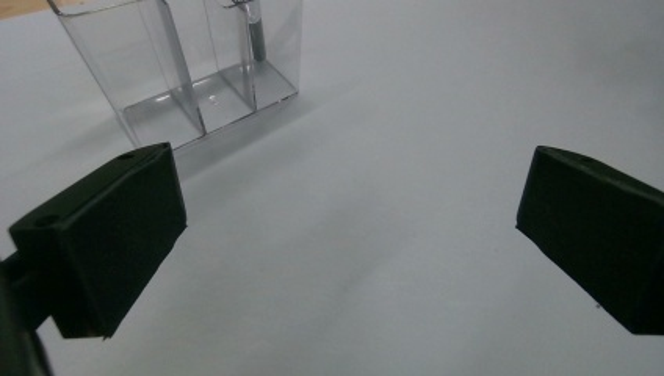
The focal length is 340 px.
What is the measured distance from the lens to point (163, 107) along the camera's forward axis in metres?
0.205

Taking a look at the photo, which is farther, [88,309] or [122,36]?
[122,36]

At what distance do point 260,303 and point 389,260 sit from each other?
7.8cm

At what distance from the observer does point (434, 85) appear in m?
0.299

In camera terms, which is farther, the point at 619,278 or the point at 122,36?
the point at 122,36

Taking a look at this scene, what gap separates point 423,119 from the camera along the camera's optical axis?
274mm

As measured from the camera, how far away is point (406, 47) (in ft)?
1.070

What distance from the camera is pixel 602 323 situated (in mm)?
195

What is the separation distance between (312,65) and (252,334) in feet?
0.729

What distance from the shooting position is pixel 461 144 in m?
0.262

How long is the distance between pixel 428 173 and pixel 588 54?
260mm

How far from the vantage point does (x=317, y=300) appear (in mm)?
188

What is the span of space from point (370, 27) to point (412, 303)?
27.0 cm

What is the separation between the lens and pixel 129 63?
17.0 cm

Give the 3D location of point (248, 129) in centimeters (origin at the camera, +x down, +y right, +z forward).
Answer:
(-4.3, -6.2, 25.0)

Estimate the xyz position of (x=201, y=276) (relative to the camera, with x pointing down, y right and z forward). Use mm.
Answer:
(49, -73, 188)

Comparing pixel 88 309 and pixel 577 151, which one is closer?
pixel 88 309

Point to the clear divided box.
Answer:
(188, 71)
